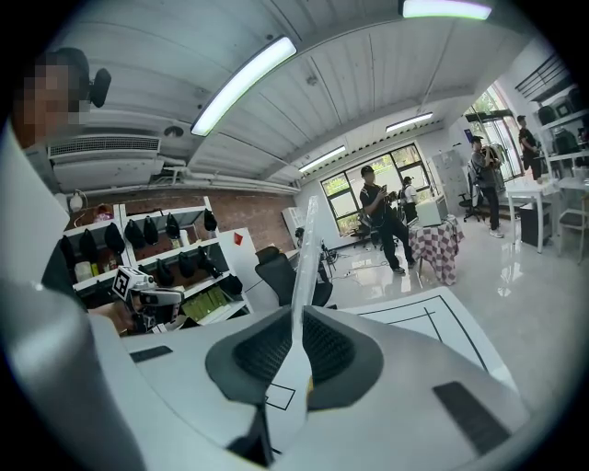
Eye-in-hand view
**Question:** what is the distance from camera to the point at (287, 202) minus the distance to the point at (254, 230)
I need it in feet. Reply in plain English.
**Answer:** by 5.3ft

**Question:** Between the point at (338, 110) and the point at (271, 240), what's closest to the camera? Reply in plain English.
**Answer:** The nearer one is the point at (338, 110).

**Question:** what is distance of the point at (227, 246) to the camera
I need it in feet. Reply in plain English.
**Answer:** Looks like 5.5ft.

**Question:** Work out which of the point at (233, 298) and the point at (379, 140) is closer to the camera. Reply in plain English.
**Answer:** The point at (233, 298) is nearer.

